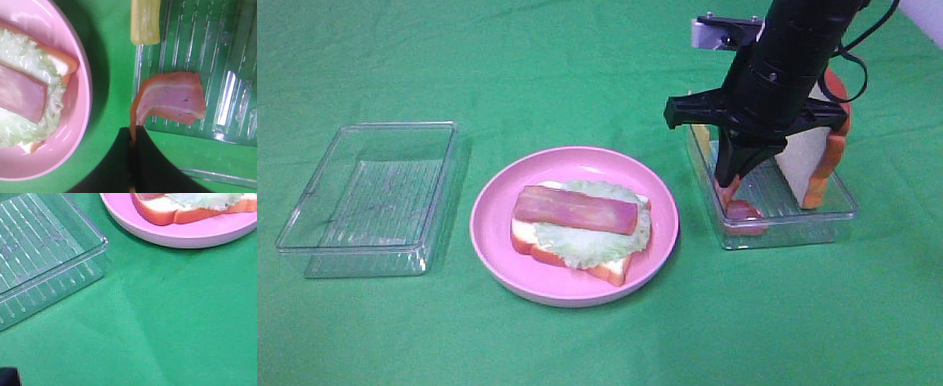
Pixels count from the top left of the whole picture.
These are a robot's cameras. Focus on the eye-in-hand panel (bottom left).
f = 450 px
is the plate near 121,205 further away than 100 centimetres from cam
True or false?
False
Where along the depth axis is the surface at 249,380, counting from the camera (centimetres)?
Roughly 38.7 centimetres
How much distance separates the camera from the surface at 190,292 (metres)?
Roughly 0.449 metres
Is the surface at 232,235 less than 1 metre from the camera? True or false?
True
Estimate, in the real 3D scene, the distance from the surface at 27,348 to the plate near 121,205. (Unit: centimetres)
Roughly 19.9 centimetres
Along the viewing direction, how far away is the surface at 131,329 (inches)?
Roughly 16.8 inches
